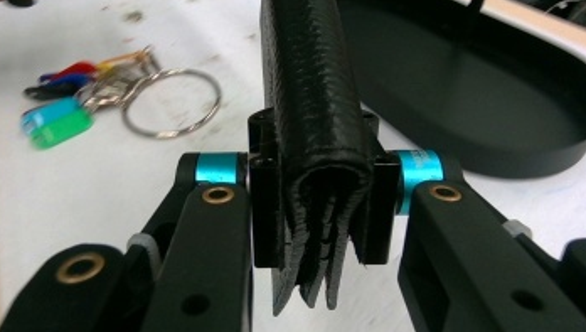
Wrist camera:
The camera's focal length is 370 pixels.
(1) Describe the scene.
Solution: A black gripper with blue accents holds a folded black leather item, which looks like a wallet, above a pale surface. To the left lies a large metal ring with colorful tagged keys. A dark, rounded tray-like object sits at the upper right.
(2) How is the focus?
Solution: The gripper and the item it holds are fairly sharp, while the background is softer.
(3) distance from point (132,24) to the wallet at (312,83)? Roughly is fine.
Solution: 40cm
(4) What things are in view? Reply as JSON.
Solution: ["black gripper", "black leather wallet", "metal key ring", "colorful key tags", "dark rounded tray", "pale surface"]
(5) Which one is more distant from the lens: the wallet at (312,83) or point (88,198)?
Solution: point (88,198)
